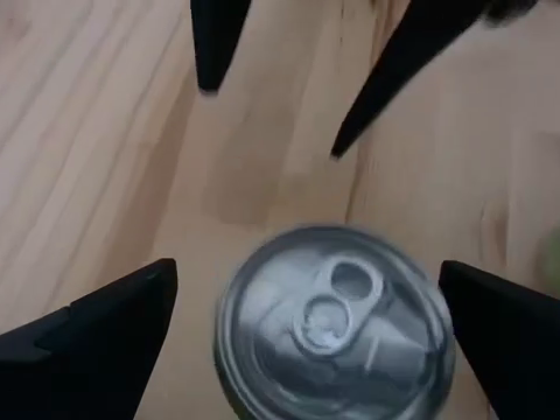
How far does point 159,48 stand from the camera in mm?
304

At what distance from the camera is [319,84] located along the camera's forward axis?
275 mm

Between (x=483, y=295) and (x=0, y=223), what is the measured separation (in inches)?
11.34

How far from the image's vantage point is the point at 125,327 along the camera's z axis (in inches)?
3.02

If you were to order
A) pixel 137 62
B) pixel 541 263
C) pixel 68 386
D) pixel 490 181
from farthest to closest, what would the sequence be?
pixel 137 62, pixel 490 181, pixel 541 263, pixel 68 386

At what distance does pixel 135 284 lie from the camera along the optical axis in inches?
3.37

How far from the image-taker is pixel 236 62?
0.291 m

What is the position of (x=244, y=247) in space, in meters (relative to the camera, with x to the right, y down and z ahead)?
(-0.022, 0.023, 0.230)

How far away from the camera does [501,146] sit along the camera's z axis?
0.795ft

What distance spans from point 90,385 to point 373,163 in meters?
0.212

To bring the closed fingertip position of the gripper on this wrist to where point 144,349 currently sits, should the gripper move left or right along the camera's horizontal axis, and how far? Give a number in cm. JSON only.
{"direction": "left", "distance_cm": 4.1}

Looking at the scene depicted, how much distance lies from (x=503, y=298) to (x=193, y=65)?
0.275 m

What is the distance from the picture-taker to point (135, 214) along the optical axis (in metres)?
0.246

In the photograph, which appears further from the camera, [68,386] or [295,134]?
[295,134]

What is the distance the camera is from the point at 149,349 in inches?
3.48

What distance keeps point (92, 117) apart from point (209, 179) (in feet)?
0.361

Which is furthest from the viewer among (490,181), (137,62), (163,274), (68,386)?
(137,62)

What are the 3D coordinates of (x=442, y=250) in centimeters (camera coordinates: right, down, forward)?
(9.4, 2.3, 21.9)

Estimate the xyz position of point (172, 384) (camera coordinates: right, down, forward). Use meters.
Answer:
(-0.058, 0.094, 0.202)

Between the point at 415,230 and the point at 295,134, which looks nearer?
the point at 415,230

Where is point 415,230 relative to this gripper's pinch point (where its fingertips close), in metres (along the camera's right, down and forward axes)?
(0.071, -0.008, 0.116)

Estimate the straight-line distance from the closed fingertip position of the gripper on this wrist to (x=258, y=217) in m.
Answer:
0.131

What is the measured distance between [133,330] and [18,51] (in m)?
0.345

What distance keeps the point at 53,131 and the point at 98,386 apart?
0.268 meters

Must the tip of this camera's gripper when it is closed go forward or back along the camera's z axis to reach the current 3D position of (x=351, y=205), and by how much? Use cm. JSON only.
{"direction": "forward", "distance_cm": 12.5}

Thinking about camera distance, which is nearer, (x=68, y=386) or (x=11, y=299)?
(x=68, y=386)

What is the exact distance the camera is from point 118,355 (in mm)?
74
